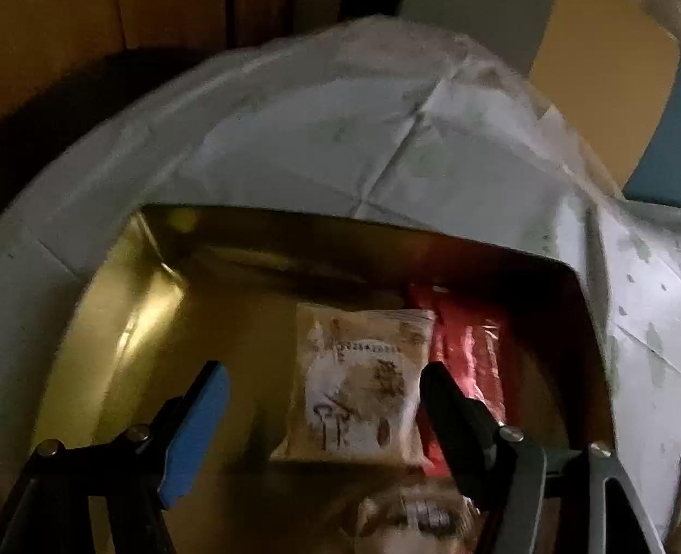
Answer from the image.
The beige snack packet at (359,384) is how far from the camera? Use a full sentence. The beige snack packet at (359,384) appears at a camera distance of 14.8 centimetres.
From the camera, how far is the red packet at (468,351)? Use a full sentence. The red packet at (468,351) appears at a camera distance of 17.1 centimetres.
Report the depth value at the gold-lined box at (124,324). Use a full sentence. Relative to the camera, the gold-lined box at (124,324) sits at a depth of 17.4 centimetres.
Work out which of the point at (248,192) and the point at (556,46) is closer to the camera. Use a full sentence. The nearer to the camera, of the point at (248,192) and the point at (556,46), is the point at (248,192).
whether the point at (232,522) is farther from the viewer than the point at (421,148) no
Is the point at (587,211) farther from the camera than the point at (128,185)? yes
what depth is the point at (461,141) at
Tell me briefly. The depth of the point at (461,141) is 32.6 centimetres.
